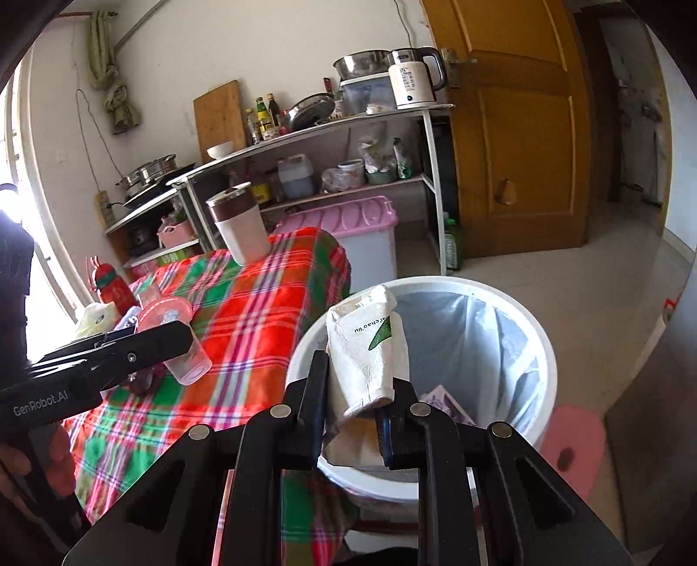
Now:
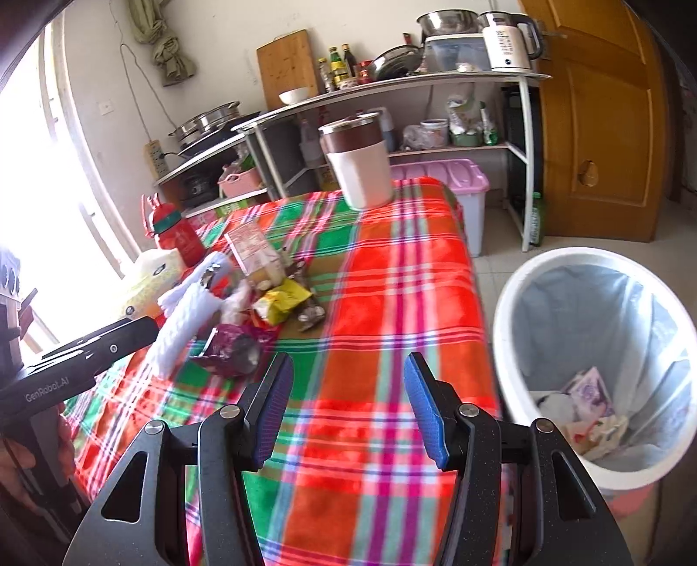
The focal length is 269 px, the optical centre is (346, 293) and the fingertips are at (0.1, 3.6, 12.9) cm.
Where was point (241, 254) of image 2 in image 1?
[146, 310]
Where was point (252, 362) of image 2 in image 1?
[149, 383]
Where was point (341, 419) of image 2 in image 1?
[189, 416]
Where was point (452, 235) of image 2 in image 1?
[297, 283]
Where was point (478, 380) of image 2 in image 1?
[269, 393]
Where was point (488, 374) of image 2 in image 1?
[281, 389]
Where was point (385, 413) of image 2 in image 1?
[212, 413]
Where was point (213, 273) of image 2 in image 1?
[131, 323]
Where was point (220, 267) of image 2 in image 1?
[136, 318]
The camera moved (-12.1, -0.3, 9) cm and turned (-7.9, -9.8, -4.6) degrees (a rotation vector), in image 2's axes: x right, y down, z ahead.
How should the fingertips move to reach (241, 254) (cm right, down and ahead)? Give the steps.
In image 1: (146, 310)
Lens distortion: too large to triangulate
Depth ~ 25.5 cm
Right of the camera ~ -10.6 cm
Down from the camera ~ -3.9 cm
Offset = (right, down, depth) - fingertips = (-10.6, -3.9, 25.5) - (0.1, 3.6, 12.9) = (-10.7, -7.5, 12.6) cm
Between the fingers? no
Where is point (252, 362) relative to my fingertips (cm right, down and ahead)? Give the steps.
In image 1: (149, 383)
Lens distortion: too large to triangulate
Depth ~ 20.5 cm
Right of the camera ~ -7.6 cm
Down from the camera ~ 5.6 cm
Offset = (right, down, depth) - fingertips = (-7.6, 5.6, 20.5) - (0.1, 3.6, 12.9) = (-7.7, 2.0, 7.6) cm
Between the fingers? no
